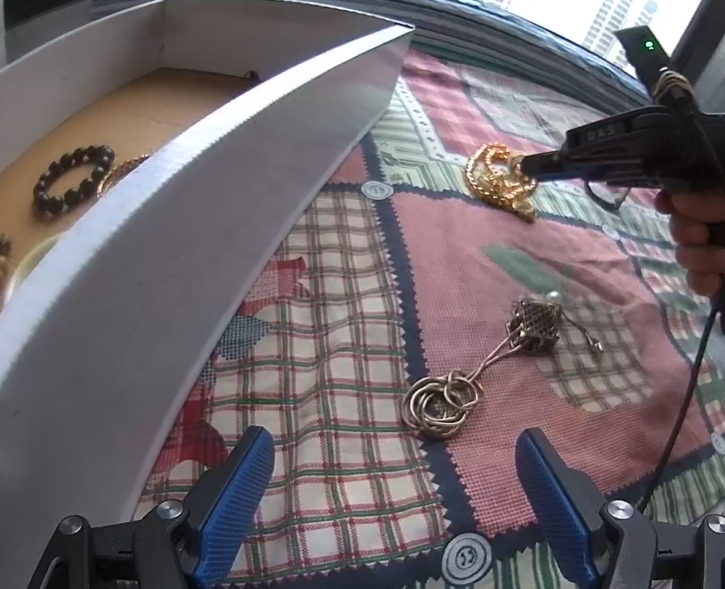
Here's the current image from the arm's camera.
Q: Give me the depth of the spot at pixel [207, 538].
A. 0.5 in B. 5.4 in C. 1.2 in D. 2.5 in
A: D
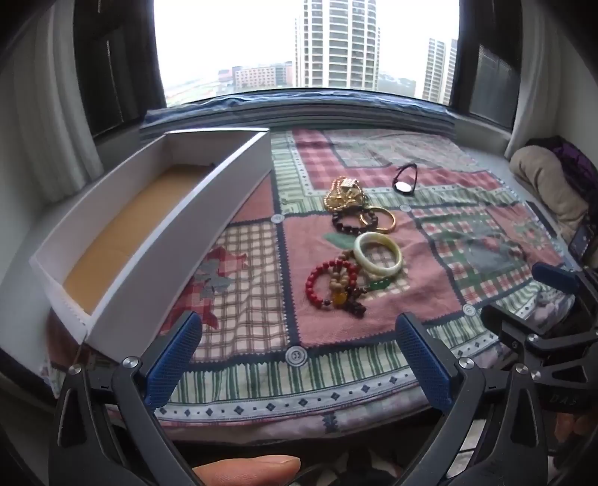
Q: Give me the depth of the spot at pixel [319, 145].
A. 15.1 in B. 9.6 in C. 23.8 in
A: C
